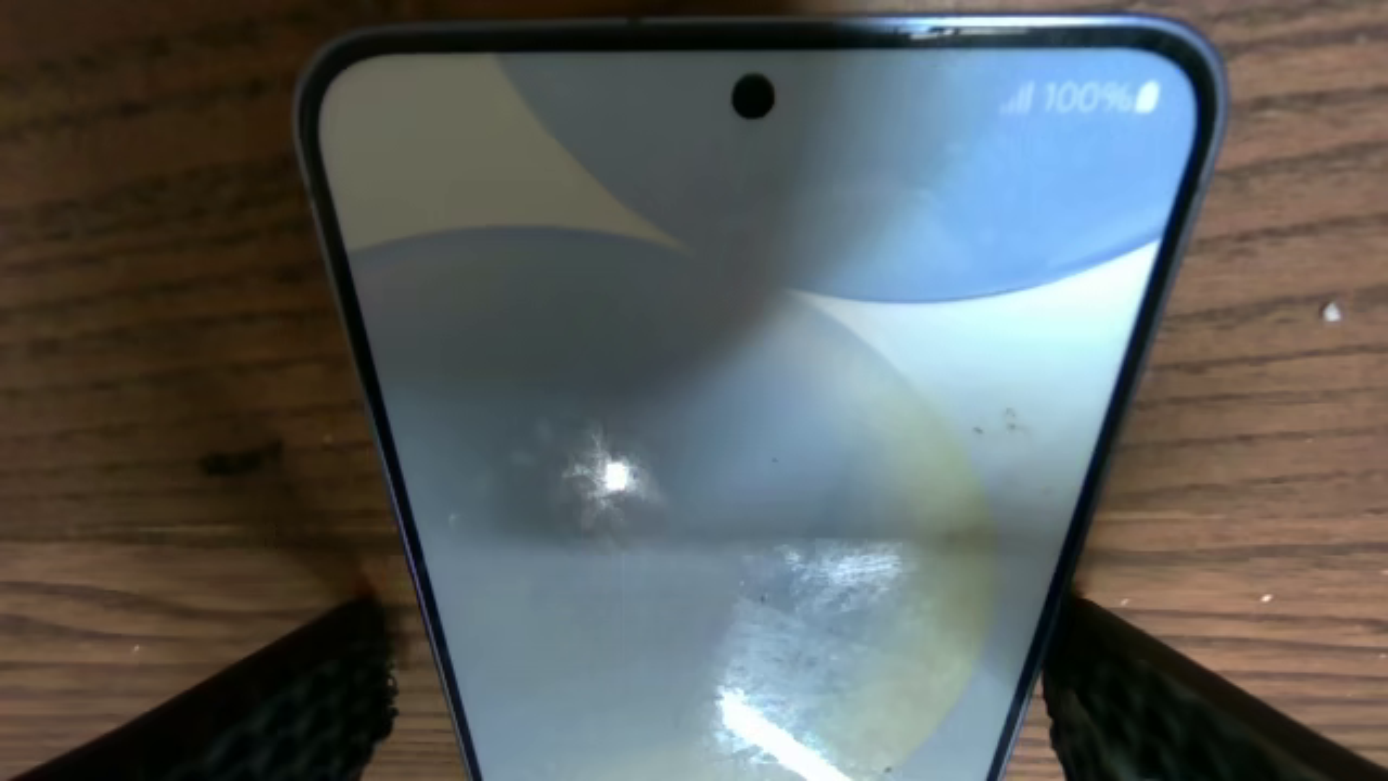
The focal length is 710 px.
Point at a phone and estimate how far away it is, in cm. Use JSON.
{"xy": [753, 257], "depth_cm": 6.4}
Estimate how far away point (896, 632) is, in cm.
8.8
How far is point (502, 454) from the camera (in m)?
0.076
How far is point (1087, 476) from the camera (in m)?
0.078
